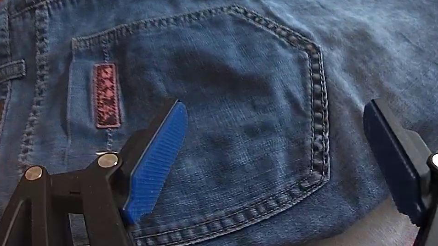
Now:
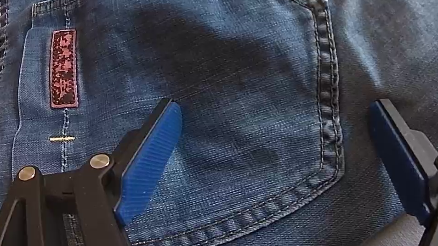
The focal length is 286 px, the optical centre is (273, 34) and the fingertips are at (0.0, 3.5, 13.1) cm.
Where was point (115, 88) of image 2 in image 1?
[152, 113]
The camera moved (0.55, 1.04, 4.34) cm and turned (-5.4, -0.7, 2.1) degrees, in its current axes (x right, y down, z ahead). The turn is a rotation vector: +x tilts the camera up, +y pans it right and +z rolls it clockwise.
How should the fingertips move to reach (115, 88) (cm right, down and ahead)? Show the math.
In image 1: (152, 113)
Lens distortion: too large to triangulate
Estimated depth ≈ 11.2 cm
Right of the camera ≈ -7.0 cm
Down from the camera ≈ 2.4 cm
From the fingertips = (right, down, depth) - fingertips = (-7.0, 2.4, 11.2) - (0.0, 3.5, 13.1) = (-7.0, -1.1, -1.9) cm
Between the fingers? no
